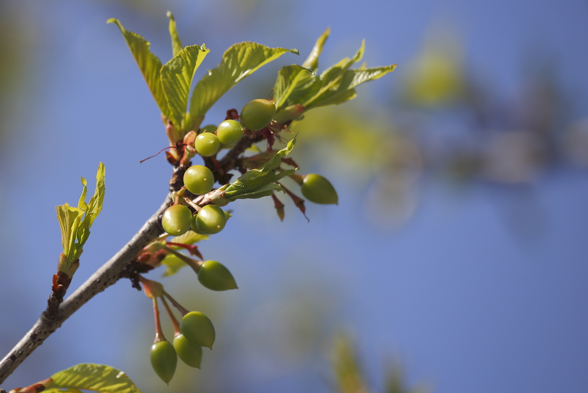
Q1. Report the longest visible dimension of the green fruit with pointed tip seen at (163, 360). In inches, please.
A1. 0.4 inches

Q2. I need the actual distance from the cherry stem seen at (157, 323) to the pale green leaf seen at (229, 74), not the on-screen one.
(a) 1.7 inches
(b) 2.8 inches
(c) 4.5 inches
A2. b

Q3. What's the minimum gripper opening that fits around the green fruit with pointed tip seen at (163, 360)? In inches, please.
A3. 0.3 inches

